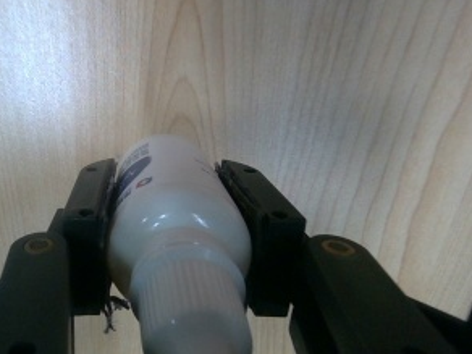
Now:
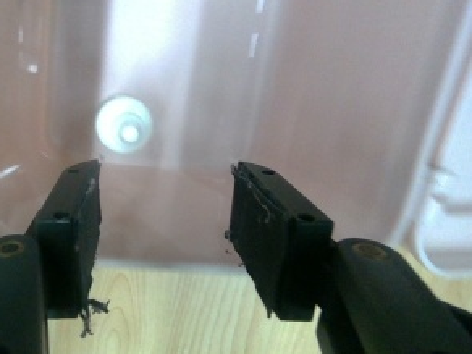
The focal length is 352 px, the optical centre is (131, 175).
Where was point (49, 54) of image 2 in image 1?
out of view
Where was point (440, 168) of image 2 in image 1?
out of view
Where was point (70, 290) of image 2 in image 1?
on the gripper
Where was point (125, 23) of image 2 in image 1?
out of view
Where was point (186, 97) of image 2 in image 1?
out of view
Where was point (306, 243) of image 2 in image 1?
on the gripper
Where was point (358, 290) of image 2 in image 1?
on the gripper
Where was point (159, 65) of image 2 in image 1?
out of view
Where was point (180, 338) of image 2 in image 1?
hidden
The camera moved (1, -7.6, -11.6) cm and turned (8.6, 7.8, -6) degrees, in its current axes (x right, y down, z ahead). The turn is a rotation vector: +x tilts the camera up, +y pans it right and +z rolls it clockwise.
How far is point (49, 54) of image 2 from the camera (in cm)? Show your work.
Same point in image 1: out of view, so can't triangulate
Depth by eye ≈ 21.8 cm
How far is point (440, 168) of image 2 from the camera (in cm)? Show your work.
Same point in image 1: out of view, so can't triangulate
Depth by eye ≈ 11.9 cm
